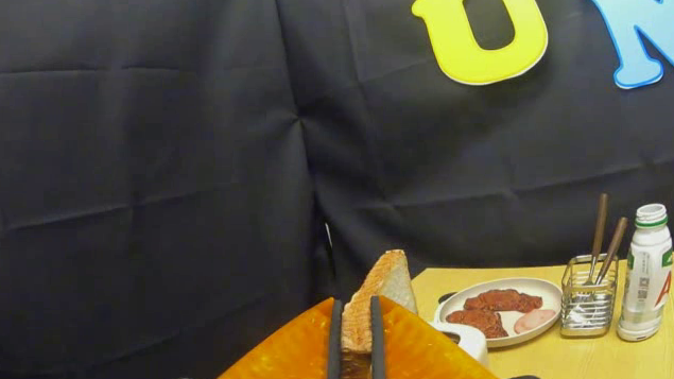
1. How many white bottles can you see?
I can see one white bottle.
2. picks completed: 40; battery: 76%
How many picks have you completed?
I have completed 40 picks.
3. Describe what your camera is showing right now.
My orange gripper is holding a slice of bread in front of a black cloth backdrop, with a light wooden table to the right holding a plate of food, a wire basket with utensils and a white bottle.
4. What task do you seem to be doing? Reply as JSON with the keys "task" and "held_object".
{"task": "handling a slice of bread, possibly to prepare a meal", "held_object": "slice of bread"}
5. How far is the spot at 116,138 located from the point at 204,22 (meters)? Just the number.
0.479
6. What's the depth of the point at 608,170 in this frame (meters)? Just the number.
0.556
